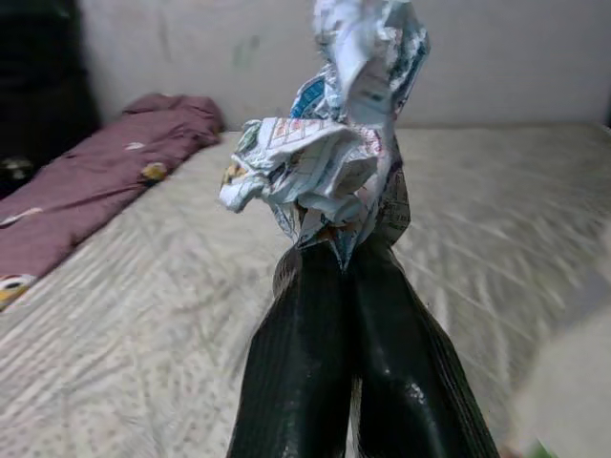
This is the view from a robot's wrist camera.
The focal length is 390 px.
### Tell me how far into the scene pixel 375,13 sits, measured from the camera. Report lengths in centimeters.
8.2 cm.

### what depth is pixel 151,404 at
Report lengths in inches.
19.8 in.

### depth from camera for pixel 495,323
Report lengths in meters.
0.554 m.

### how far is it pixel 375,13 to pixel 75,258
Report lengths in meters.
0.904 m.

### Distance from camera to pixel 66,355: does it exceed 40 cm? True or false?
True.

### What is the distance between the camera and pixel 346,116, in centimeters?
8.1 cm.

